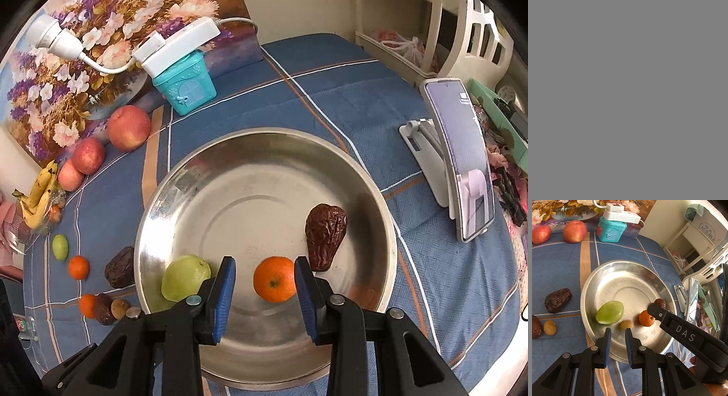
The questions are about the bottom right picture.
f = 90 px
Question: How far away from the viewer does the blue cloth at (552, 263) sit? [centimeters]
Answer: About 16.6 centimeters

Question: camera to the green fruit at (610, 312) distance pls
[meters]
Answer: About 0.150 meters

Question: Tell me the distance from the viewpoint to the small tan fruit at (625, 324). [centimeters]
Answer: About 17.4 centimeters

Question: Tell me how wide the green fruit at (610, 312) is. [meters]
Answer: About 0.047 meters

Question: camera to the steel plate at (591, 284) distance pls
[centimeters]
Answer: About 16.2 centimeters

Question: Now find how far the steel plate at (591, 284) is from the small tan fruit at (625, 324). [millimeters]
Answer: About 99 millimeters

